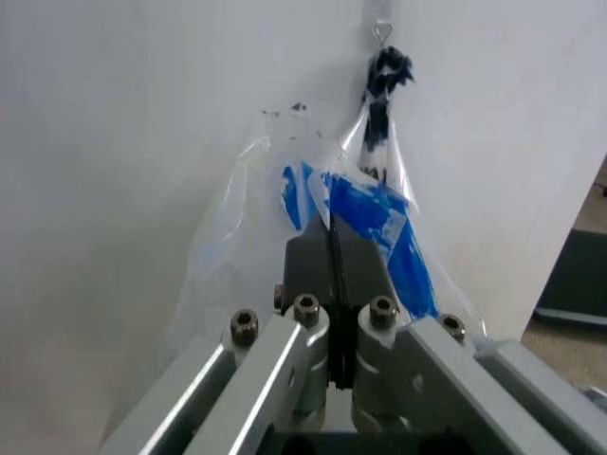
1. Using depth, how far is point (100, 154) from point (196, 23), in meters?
About 0.157 m
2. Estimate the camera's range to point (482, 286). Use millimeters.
About 647 mm
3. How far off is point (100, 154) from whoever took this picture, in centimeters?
About 35.0 cm
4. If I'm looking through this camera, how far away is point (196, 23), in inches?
About 12.8 in
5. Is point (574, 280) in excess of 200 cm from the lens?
No
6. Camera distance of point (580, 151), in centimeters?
About 56.7 cm
